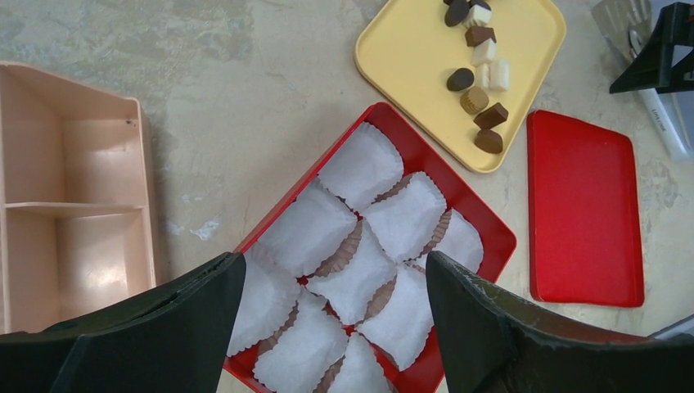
1. How far are the gripper fingertips from the peach slotted plastic organiser located at 78,241, in centimetres? Reply in plain English.
approx 21.2 centimetres
2. left or right of the gripper, the shallow red box located at 485,220? Reply in plain English.
Right for the shallow red box located at 485,220.
3. What lateral correction lines the TCP up with the yellow plastic tray located at 411,51, in centimetres? Reply in plain English.
Just about 7.7 centimetres right.
4. How far does the TCP still need to travel forward to reach the level of the yellow plastic tray located at 411,51, in centimetres? Reply in plain English.
32.2 centimetres from the fingertips.
